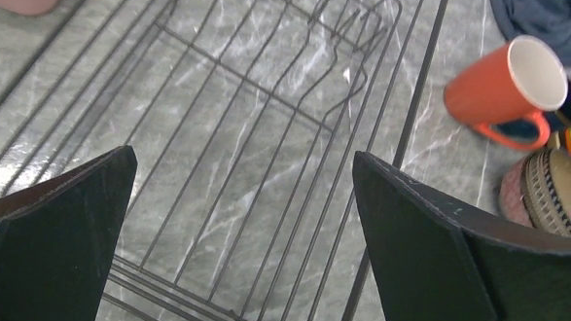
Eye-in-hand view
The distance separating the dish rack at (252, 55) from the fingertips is 11 inches.
